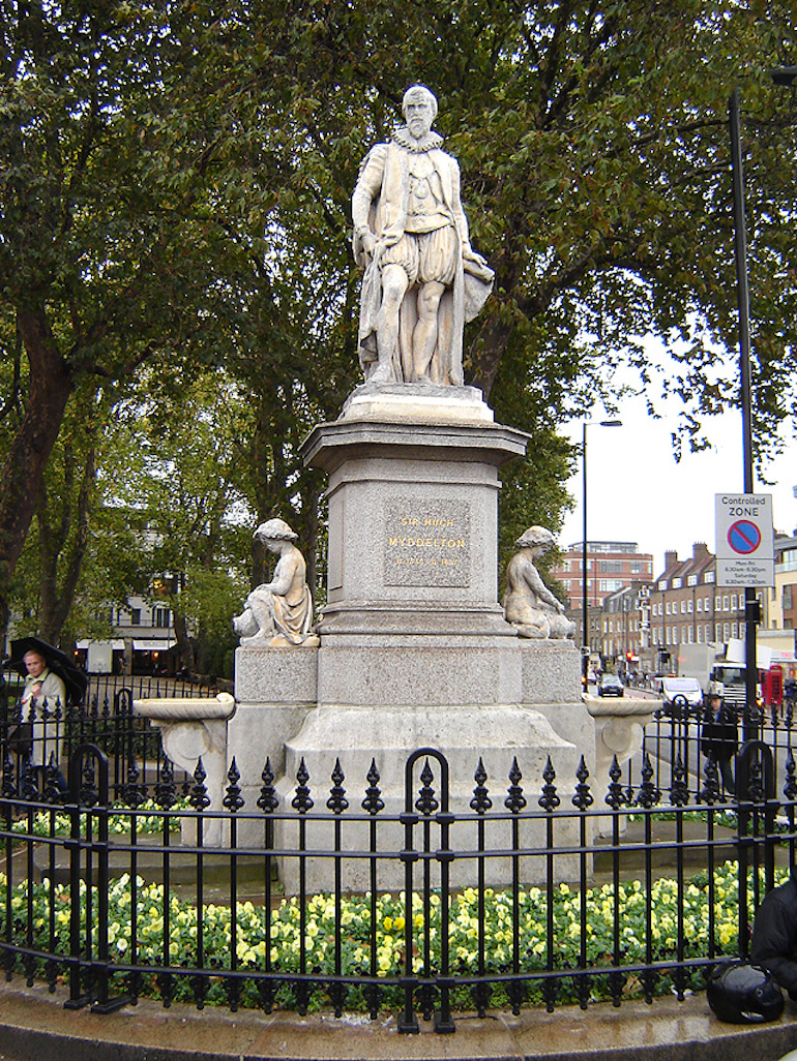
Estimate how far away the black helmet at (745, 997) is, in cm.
453.5
